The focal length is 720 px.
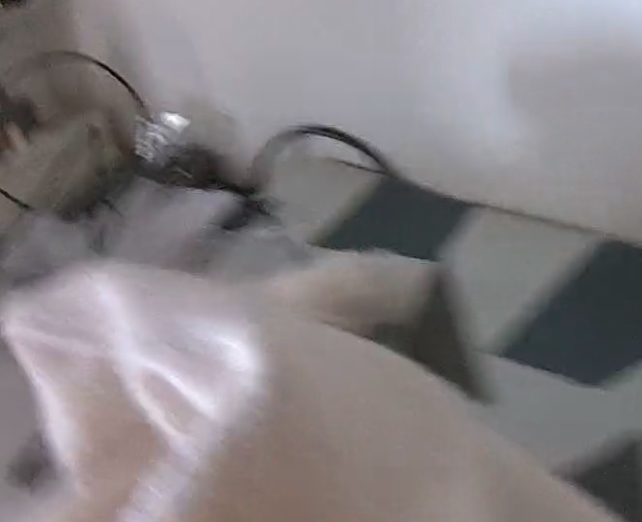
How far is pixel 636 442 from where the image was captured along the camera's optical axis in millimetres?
273

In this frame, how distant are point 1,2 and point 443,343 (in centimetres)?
74.4

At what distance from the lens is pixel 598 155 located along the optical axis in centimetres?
39.7

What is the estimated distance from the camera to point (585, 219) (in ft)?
1.394

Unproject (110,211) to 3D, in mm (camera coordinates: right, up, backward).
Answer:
(-215, 55, -724)

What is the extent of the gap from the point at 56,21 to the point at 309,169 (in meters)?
0.459

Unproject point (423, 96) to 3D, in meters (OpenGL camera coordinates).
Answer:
(0.066, 0.113, -0.485)

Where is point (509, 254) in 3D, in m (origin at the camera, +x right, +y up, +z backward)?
(0.112, 0.005, -0.426)

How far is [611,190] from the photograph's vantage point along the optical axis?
40.1 cm

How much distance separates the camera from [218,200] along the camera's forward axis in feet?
2.146

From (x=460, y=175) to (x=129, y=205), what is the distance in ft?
1.200

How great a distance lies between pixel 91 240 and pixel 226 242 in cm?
18.7

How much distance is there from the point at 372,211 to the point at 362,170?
52 mm

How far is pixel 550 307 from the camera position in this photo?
14.59 inches

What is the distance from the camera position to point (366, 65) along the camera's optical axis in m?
0.509

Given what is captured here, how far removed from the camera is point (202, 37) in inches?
25.32

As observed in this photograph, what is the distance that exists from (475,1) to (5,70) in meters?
0.601

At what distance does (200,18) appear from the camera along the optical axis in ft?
2.069
